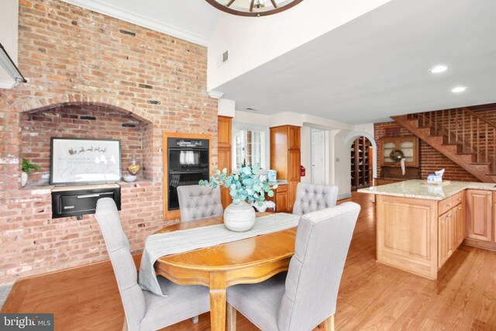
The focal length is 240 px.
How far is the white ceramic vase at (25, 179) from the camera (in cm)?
265.4
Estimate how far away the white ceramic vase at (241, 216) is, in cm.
182.2
